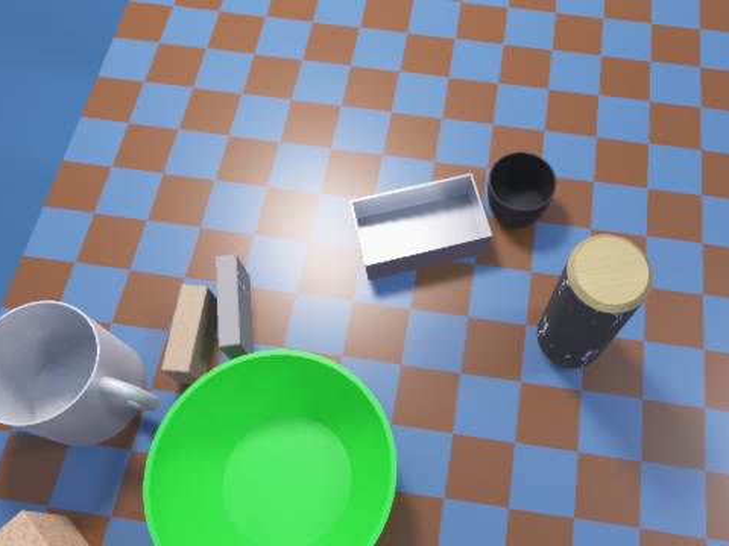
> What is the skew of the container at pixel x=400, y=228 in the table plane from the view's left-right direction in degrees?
13 degrees
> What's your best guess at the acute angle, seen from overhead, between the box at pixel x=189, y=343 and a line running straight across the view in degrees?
83 degrees
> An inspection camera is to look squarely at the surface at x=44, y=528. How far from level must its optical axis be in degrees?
1 degree
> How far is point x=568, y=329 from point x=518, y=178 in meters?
0.179 m
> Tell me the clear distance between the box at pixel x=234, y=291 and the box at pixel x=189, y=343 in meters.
0.009 m
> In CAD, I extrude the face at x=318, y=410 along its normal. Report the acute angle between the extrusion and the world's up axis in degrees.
49 degrees
